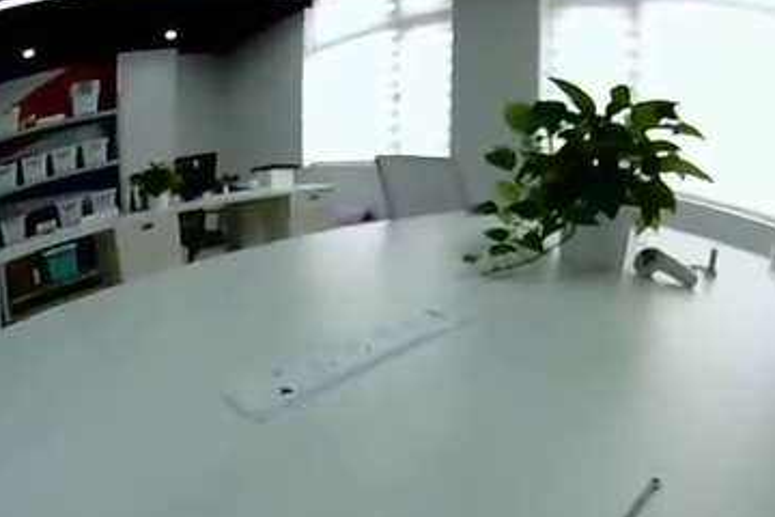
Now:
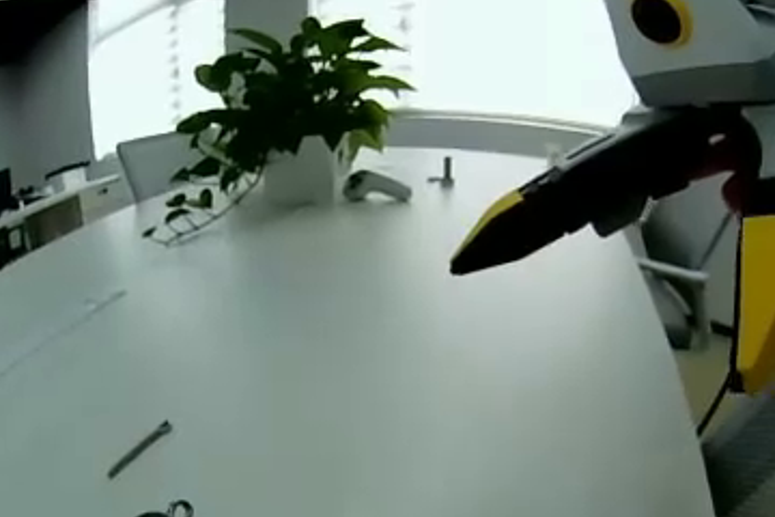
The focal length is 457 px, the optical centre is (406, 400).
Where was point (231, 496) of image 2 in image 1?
out of view
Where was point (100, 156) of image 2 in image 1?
[307, 162]
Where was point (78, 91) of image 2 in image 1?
[291, 95]
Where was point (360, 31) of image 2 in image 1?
[670, 113]
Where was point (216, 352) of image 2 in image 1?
[645, 413]
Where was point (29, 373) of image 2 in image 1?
[406, 378]
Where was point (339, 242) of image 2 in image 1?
[669, 322]
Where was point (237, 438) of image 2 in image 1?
[719, 504]
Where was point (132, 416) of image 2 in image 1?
[602, 463]
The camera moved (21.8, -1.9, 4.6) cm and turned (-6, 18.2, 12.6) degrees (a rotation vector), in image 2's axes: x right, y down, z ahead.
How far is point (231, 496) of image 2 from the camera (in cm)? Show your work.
In image 1: out of view, so can't triangulate
Depth ≈ 21.3 cm
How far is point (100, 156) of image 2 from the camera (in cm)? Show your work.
In image 1: (307, 162)
Lens distortion: too large to triangulate
Depth ≈ 284.7 cm
